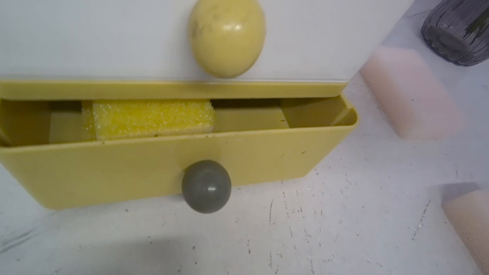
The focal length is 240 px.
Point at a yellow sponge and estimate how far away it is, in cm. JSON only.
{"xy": [111, 118], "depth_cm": 13.0}
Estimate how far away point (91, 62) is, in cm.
9.9
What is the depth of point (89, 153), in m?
0.110
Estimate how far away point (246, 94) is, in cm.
13.4
